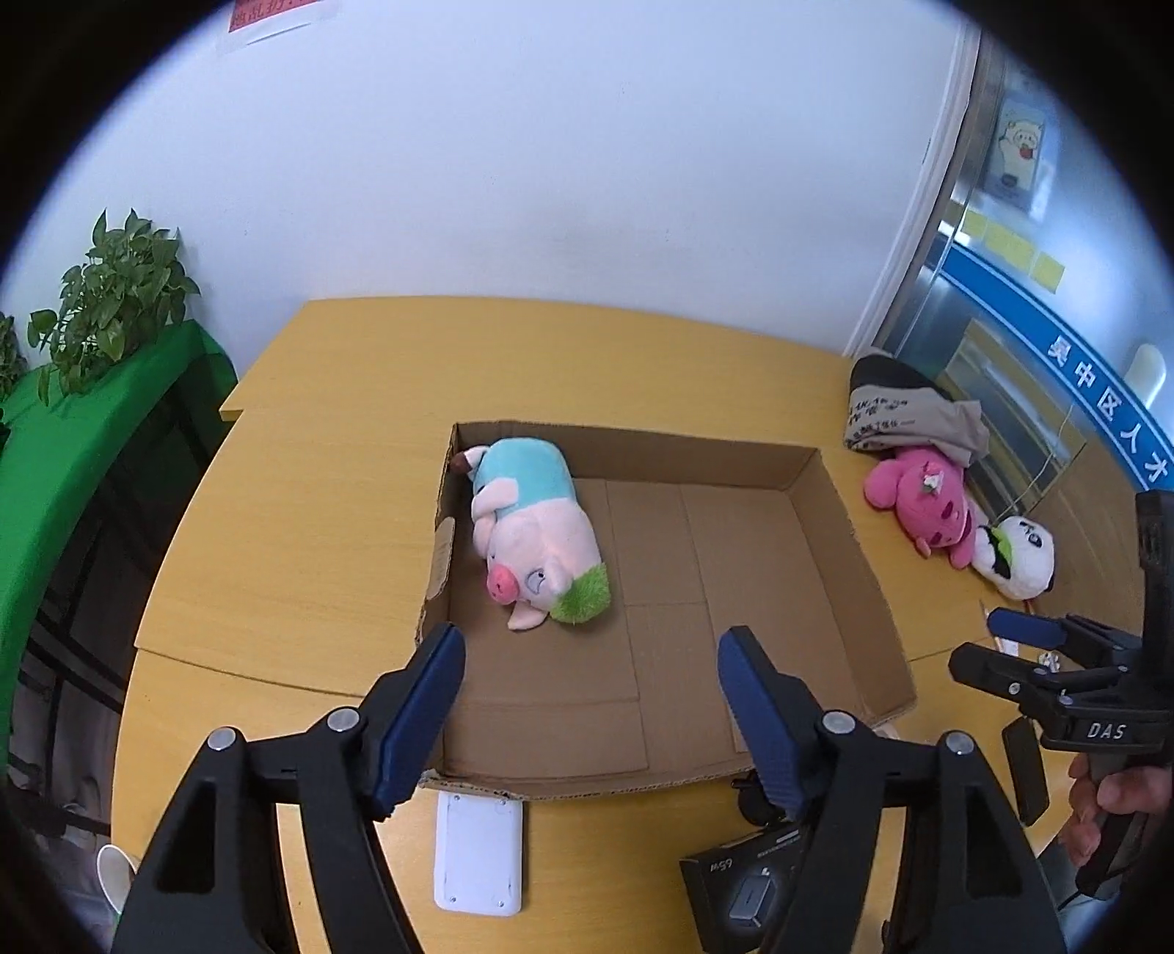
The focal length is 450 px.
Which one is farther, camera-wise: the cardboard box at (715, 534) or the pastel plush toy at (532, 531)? cardboard box
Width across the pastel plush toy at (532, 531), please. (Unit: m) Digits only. 0.100
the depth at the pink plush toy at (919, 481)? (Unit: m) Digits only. 0.518
